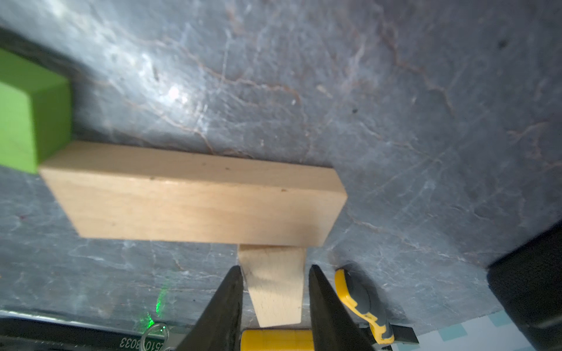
Estimate depth: the tan block seen at [194, 200].
Answer:
2.5 inches.
What's the sideways correction so the jaws line up with the tan block seen at [194, 200]?
Answer:
1.0 inches to the left.
As the gripper's camera sees it, which way, up or down, to aim at the tan block seen at [194, 200]?
Answer:
Up.
